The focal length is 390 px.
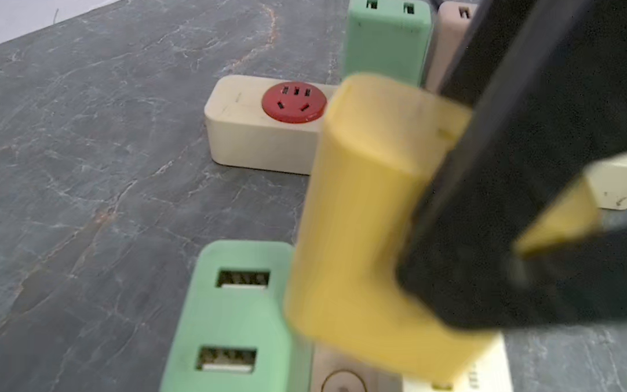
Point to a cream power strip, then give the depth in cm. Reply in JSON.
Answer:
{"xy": [250, 125], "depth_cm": 21.6}

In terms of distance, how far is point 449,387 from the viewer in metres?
0.071

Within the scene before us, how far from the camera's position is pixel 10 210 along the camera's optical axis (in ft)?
0.682

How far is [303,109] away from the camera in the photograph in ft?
0.727

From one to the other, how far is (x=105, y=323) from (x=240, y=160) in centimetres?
10.6

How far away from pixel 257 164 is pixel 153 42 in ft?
0.563

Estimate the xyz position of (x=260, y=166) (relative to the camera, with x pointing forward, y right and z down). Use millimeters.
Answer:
(230, -30, -15)

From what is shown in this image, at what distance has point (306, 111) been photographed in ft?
0.725

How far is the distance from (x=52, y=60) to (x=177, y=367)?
1.046 feet

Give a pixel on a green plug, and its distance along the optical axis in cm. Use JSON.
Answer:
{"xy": [231, 341], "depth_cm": 7.0}

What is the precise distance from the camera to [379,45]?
0.655 feet

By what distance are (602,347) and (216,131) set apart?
0.211m

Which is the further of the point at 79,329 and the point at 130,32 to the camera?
the point at 130,32

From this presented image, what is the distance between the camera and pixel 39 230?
199 mm

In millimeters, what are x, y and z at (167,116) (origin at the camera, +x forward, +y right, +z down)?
(267, -94, -46)

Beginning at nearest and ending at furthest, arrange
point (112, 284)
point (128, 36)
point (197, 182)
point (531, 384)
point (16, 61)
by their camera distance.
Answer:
point (531, 384) < point (112, 284) < point (197, 182) < point (16, 61) < point (128, 36)

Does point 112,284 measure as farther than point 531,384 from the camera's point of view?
Yes

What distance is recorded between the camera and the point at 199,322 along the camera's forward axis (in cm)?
7.3

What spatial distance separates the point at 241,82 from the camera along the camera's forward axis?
0.242 meters

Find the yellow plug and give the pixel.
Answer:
(360,222)
